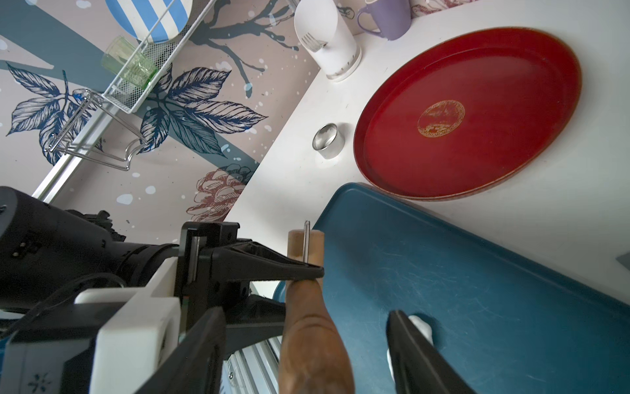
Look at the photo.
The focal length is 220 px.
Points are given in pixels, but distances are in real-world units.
I'd like to know the distance between pixel (78, 96) and pixel (194, 91). around 24 cm
Give me the depth of pixel (421, 177). around 34 cm
How far back from the lens is pixel (467, 193)? around 28 cm
Which of pixel (505, 223) or pixel (78, 96) is the shorter distance from the camera? pixel (505, 223)
At what distance from the camera does pixel (529, 86) appear? around 30 cm
If you measured straight from pixel (79, 152) to pixel (529, 86) with a ruler, what would you get? around 86 cm
